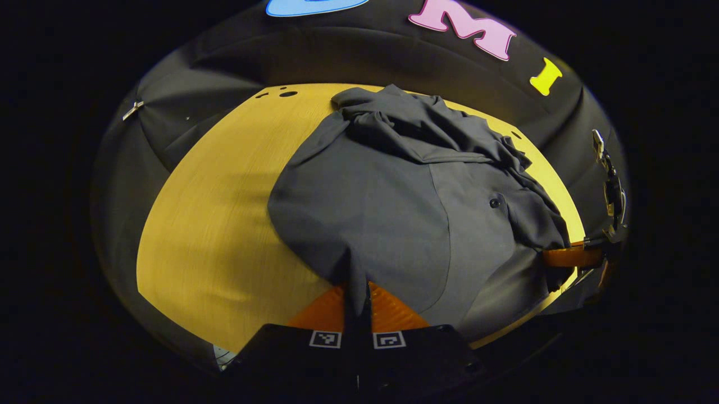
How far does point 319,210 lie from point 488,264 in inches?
8.26

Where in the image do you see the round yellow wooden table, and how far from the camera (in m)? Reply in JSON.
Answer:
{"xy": [213, 224], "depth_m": 0.163}

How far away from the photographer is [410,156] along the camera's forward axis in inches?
9.60

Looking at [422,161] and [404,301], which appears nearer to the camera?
[404,301]

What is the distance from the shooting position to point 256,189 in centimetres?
19.9

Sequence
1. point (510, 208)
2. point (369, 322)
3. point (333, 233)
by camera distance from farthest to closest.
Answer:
point (510, 208)
point (333, 233)
point (369, 322)

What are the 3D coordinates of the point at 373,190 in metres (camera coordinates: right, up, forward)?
(0.016, 0.022, 0.211)

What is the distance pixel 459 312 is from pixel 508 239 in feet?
0.44

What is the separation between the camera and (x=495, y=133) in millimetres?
284

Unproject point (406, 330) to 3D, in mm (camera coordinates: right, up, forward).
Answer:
(23, -69, 66)

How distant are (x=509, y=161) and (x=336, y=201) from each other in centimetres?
31.2

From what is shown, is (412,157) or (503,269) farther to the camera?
(412,157)

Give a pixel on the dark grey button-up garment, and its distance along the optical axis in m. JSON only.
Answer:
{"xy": [387, 196], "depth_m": 0.208}

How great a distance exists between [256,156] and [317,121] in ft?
0.47

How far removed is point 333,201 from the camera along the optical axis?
0.20m

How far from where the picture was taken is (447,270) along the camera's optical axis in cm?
15.9

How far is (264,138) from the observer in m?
0.26

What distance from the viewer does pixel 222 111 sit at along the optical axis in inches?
16.49

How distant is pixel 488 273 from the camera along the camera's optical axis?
0.15m
